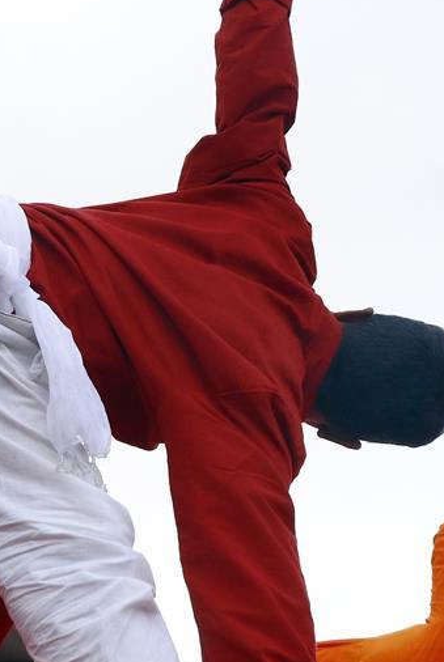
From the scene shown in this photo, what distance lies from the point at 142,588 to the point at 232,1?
1.03 meters

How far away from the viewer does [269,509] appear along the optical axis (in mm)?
1714

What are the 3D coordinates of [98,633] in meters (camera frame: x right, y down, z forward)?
(-0.13, 0.32, 1.51)

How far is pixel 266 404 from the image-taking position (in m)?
1.83

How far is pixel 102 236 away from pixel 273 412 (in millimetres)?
372

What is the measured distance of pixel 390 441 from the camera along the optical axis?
2.21m

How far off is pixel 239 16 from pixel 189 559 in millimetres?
919

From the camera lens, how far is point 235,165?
2208mm

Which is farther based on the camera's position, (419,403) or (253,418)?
(419,403)

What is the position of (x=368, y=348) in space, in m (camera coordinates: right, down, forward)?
(0.22, 0.03, 2.16)

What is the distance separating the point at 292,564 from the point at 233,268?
53cm

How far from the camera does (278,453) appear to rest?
181 centimetres

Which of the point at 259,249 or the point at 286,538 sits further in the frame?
the point at 259,249

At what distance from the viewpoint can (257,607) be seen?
160cm

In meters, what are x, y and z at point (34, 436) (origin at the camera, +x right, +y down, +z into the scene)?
(-0.22, 0.13, 1.70)

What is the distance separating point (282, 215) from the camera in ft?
7.15

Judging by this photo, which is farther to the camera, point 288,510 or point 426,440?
point 426,440

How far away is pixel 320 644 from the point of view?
3.40 metres

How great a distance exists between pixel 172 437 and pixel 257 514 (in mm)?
164

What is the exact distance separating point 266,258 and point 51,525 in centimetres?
63

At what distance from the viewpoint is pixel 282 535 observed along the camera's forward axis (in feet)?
5.59
